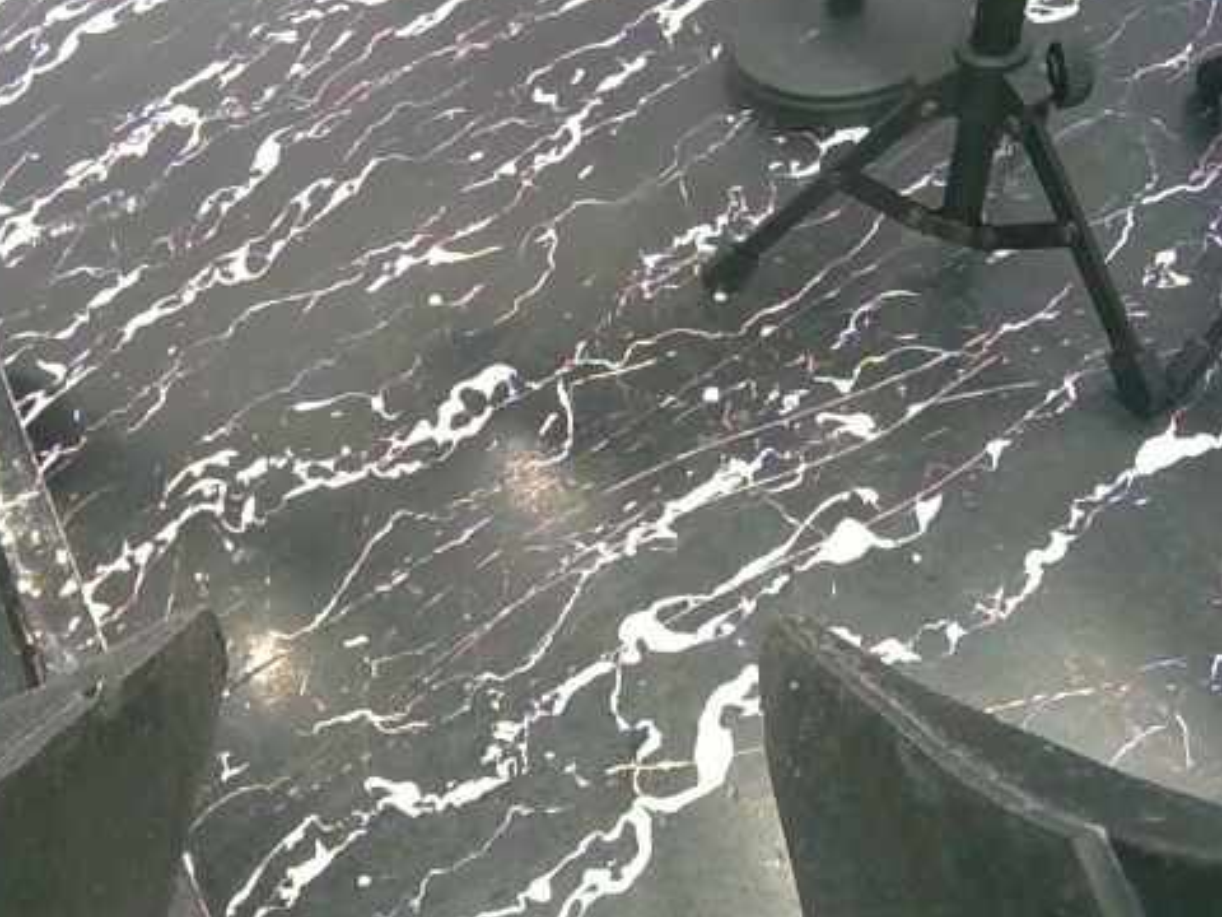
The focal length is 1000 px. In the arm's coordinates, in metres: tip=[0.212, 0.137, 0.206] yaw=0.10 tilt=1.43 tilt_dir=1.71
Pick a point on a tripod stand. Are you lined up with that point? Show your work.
Tripod stand: pixel (999, 95)
Going straight down, the gripper lands at: (642, 887)
Offset right in the image ~ 0.140 m
Offset up in the image ~ 0.213 m
Image right, in the arm's axes = (cos(yaw), sin(yaw)) = (cos(0.10), sin(0.10)) = (0.995, 0.100)
Image up, in the arm's axes = (-sin(yaw), cos(yaw)) = (-0.100, 0.995)
Move = offset right * image right + offset up * image up = 0.140 * (0.995, 0.100) + 0.213 * (-0.100, 0.995) = (0.118, 0.226) m
Goal = tip + move = (0.212, 0.137) + (0.118, 0.226) = (0.330, 0.363) m
Length of the move = sqrt(0.118**2 + 0.226**2) = 0.255 m
Lined up (within 0.02 m)? 0.255 >= 0.02, so no
